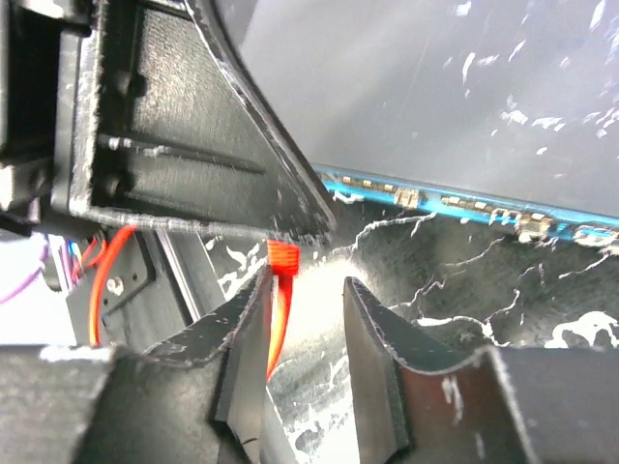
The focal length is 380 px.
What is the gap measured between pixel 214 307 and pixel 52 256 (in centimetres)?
21.9

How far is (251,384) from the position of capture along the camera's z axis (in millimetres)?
94

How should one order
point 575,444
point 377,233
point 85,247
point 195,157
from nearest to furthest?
1. point 575,444
2. point 195,157
3. point 377,233
4. point 85,247

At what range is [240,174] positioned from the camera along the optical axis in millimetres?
119

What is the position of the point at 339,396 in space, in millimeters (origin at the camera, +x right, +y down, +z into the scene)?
(17, 104, 245)

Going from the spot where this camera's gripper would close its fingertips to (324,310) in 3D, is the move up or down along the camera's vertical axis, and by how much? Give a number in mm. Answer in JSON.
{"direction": "down", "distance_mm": 32}

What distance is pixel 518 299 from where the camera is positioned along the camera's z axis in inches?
8.38

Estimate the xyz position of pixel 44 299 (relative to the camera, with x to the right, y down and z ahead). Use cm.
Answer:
(-28.0, 6.6, 38.9)

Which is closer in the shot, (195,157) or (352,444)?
(195,157)

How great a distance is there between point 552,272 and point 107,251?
353mm

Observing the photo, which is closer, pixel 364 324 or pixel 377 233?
pixel 364 324

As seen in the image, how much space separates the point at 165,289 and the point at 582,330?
0.969 feet

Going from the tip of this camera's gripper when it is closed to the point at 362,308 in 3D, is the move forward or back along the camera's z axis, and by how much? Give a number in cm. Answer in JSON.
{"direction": "back", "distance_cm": 4.3}

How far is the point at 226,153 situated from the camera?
114mm

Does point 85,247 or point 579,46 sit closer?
point 579,46

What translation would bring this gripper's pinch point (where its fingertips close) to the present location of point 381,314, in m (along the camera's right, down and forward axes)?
(0.020, 0.002, -0.048)

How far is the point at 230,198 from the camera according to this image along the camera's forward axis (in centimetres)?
12.2

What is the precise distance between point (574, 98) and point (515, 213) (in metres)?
0.063

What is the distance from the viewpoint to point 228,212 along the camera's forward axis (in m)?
0.124

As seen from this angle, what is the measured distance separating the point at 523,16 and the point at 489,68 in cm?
3.2

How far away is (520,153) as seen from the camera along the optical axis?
7.37 inches

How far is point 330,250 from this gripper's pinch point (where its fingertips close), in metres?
0.119

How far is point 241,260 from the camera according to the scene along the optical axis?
0.975 feet

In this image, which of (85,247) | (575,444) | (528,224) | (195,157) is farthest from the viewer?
(85,247)

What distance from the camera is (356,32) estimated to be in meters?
0.241

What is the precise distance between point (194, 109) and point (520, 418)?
0.105m

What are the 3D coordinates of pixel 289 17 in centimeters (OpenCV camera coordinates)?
(-1.7, -15.5, 26.6)
